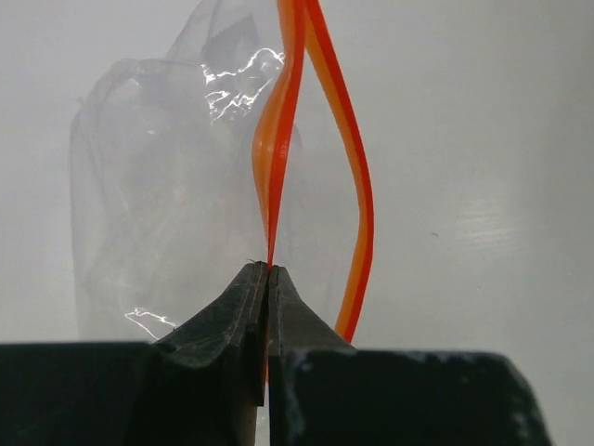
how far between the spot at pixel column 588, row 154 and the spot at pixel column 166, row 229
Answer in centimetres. 40.8 centimetres
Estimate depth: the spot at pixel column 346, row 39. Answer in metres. 0.397 metres
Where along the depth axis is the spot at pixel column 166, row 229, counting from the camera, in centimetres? 35.2 centimetres
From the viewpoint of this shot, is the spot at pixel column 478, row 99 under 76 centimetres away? yep
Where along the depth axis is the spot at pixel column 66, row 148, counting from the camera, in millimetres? 354 millimetres
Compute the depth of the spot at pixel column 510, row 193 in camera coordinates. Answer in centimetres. 38.5 centimetres
